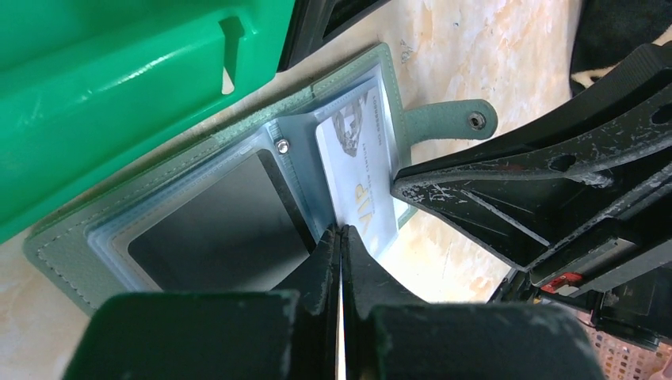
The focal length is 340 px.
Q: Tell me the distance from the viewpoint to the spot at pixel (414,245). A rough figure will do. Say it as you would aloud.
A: twenty-three centimetres
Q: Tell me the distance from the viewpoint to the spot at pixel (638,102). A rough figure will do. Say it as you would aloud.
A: thirteen centimetres
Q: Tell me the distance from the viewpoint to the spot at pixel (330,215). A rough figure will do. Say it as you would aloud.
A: fourteen centimetres
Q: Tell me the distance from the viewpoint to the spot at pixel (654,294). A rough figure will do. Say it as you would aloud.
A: thirty-three centimetres
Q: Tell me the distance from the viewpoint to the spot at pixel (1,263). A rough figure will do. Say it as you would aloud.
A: nine centimetres
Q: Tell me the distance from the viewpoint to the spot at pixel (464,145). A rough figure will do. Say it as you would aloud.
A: twenty-five centimetres
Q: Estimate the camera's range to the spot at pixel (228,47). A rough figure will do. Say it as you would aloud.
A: seven centimetres
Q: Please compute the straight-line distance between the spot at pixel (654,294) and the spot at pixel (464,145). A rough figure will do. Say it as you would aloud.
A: twenty-seven centimetres
